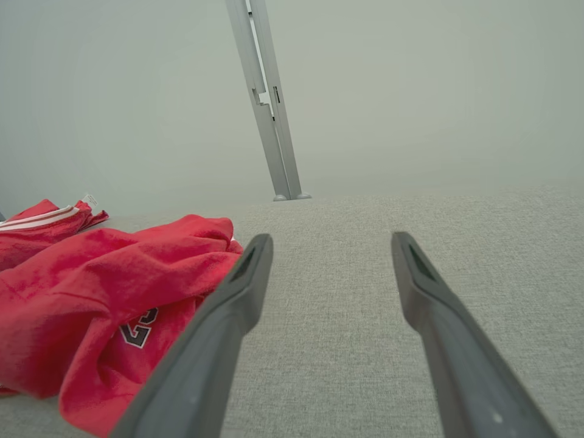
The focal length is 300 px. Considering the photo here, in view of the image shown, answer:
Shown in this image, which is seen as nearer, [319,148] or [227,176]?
[319,148]

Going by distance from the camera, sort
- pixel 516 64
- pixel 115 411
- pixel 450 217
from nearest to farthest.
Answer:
pixel 115 411 → pixel 450 217 → pixel 516 64

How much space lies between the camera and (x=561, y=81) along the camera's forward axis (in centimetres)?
53.5

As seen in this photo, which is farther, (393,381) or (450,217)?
(450,217)

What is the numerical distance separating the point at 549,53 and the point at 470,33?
15.9 cm

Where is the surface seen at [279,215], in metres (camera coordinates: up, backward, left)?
(0.004, -0.419, 0.016)

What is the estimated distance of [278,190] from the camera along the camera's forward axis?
0.81 metres

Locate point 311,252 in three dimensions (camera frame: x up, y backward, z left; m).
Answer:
(-0.036, -0.321, -0.022)

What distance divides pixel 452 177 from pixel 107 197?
37.97 inches

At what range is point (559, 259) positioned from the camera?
240 mm

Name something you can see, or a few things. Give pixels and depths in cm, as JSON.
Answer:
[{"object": "garment", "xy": [72, 285], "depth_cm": 20.3}]

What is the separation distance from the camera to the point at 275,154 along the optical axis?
75.4 cm

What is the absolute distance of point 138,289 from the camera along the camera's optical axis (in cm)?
21.3

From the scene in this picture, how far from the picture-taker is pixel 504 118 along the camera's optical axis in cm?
59.2

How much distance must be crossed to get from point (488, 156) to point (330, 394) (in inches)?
26.23

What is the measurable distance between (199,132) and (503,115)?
27.49 inches

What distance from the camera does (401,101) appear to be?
62.5 cm

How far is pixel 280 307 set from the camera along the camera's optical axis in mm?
261
